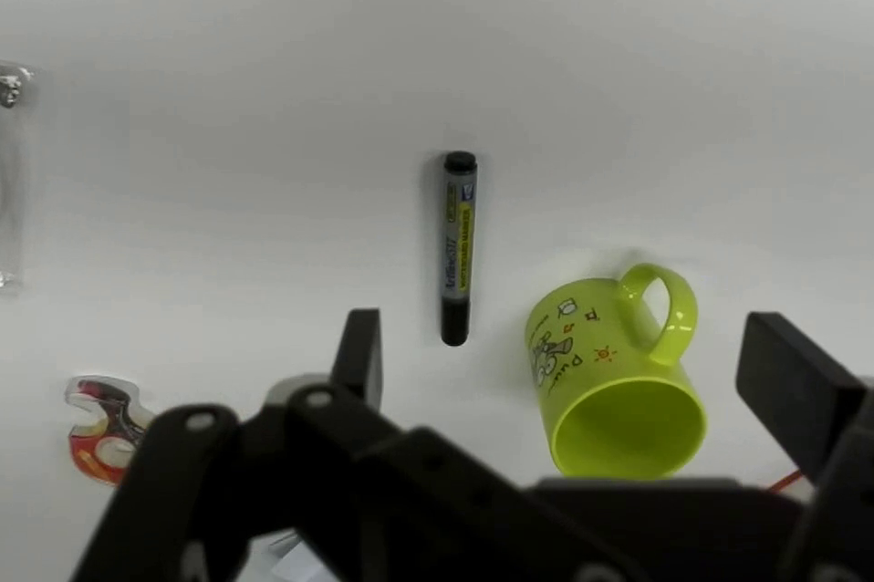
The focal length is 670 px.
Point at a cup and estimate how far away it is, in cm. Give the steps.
Location: (624, 419)
Endpoints: (534, 380), (681, 368)
Span in pixels = √((681 - 534)² + (380 - 368)²) = 147 px
Actual span ≈ 8.2 cm
Depth = focal length · actual span / span in pixels = 670 · 8.2 / 147 = 37.4 cm
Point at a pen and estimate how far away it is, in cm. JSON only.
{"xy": [458, 161], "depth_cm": 36.4}
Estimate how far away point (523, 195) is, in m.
0.39
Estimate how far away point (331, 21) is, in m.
0.34
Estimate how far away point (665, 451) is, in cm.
38.7
